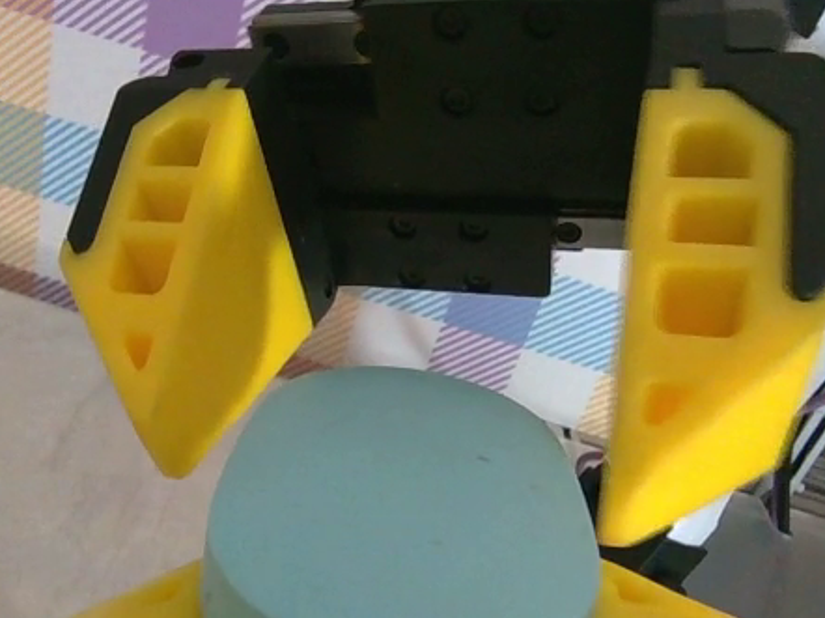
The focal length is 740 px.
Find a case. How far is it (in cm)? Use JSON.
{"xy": [392, 555], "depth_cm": 6.4}
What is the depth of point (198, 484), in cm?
56.5
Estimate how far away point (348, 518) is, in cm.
6.8
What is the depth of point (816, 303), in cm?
8.9
